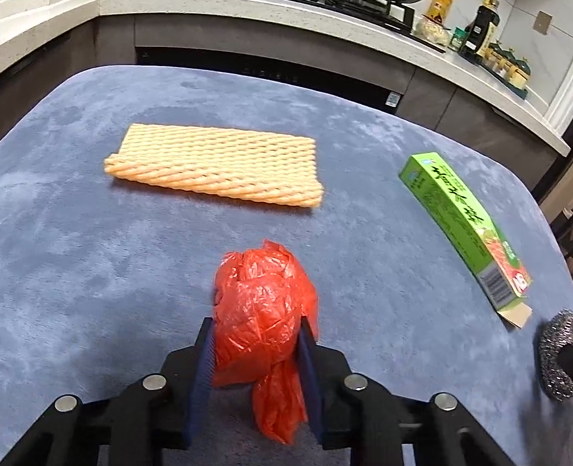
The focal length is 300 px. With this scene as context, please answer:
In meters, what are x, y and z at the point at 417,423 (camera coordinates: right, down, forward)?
(0.037, 0.050, 0.065)

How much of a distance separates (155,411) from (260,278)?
0.210 feet

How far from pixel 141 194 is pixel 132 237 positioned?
0.035 m

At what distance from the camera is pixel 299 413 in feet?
0.356

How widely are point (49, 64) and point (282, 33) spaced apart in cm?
42.9

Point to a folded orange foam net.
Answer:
(219, 165)

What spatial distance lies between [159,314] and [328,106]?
0.276 metres

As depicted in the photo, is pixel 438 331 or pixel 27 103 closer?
pixel 438 331

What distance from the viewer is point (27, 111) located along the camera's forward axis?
0.316m

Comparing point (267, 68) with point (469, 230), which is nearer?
point (469, 230)

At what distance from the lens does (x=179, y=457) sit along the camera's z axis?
0.095 m

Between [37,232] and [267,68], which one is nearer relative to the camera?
[37,232]

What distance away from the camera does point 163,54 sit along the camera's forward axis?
513 millimetres

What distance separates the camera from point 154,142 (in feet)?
0.590

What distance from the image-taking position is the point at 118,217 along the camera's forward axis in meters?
0.160

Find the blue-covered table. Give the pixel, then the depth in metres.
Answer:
(7,271), 0.117 metres

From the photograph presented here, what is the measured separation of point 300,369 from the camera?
0.101 meters

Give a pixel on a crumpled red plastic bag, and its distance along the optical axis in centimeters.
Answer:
(261, 301), 10.9 centimeters

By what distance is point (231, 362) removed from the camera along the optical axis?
0.345ft

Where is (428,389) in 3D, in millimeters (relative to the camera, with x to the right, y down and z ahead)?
(83, 86, 142)

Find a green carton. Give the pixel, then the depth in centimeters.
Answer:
(465, 222), 20.6 centimeters
